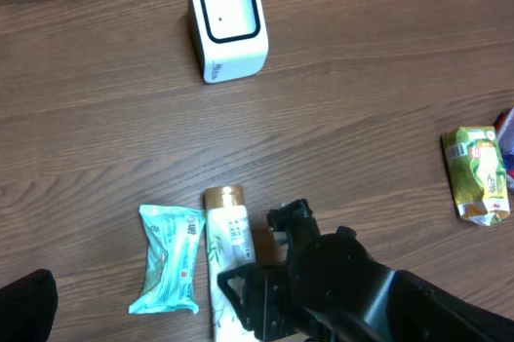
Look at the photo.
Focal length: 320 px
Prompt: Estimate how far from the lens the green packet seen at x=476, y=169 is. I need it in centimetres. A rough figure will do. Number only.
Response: 45

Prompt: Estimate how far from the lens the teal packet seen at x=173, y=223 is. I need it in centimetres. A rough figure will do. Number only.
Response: 38

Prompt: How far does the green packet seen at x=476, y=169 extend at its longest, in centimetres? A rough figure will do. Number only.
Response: 14

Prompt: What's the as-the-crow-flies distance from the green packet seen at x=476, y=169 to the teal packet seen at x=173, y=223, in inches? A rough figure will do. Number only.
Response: 17

